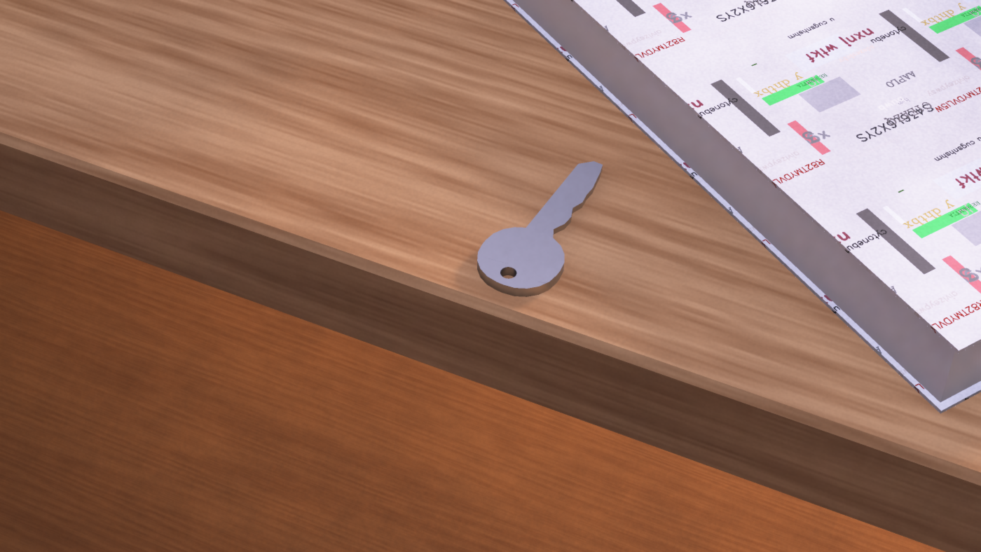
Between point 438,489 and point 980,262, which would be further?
point 438,489

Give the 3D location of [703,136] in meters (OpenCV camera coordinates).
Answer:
(0.054, -0.035, 0.482)

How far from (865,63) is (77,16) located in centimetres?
21.7

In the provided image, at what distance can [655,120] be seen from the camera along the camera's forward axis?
19.66 inches

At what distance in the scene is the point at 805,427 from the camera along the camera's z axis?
43.7 cm

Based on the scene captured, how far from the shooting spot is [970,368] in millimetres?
436

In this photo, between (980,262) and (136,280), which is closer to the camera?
(980,262)

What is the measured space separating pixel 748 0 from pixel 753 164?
0.217 feet

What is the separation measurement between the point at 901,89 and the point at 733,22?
0.158 ft

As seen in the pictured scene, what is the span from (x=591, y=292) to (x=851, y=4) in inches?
4.57

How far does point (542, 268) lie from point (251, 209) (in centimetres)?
7.6

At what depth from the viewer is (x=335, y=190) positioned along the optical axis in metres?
0.486

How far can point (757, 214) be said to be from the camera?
0.474m

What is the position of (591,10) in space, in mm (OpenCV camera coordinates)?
(27, -70, 506)

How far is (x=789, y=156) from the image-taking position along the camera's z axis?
0.466 metres

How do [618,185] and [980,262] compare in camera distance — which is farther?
[618,185]

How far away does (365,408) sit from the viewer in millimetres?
1445

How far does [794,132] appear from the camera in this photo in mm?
473

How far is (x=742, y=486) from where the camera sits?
55.11 inches

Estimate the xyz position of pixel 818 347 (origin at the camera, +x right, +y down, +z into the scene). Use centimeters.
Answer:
(7.7, 1.7, 45.1)

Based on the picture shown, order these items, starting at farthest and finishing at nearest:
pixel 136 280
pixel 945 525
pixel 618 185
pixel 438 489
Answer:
pixel 136 280
pixel 438 489
pixel 618 185
pixel 945 525

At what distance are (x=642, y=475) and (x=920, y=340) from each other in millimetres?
978

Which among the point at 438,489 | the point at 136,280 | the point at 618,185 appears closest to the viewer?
the point at 618,185
